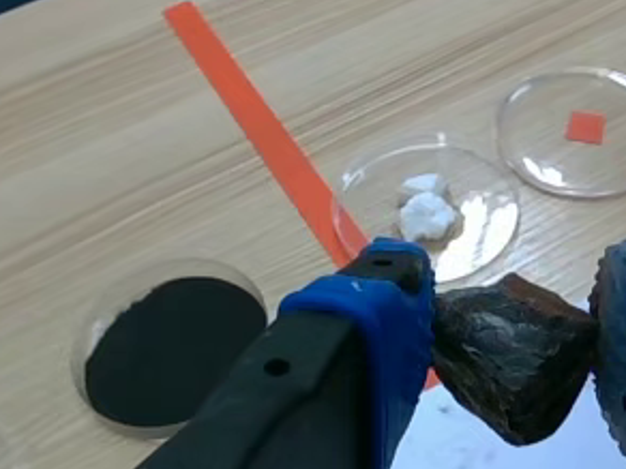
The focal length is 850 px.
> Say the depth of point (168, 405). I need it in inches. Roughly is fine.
15 inches
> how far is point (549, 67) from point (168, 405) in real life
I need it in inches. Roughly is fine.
11 inches
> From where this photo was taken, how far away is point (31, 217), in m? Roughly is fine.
0.47 meters
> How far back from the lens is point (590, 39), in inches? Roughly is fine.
19 inches
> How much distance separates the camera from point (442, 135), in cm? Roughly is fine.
45 centimeters
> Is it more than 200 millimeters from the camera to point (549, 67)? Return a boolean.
true
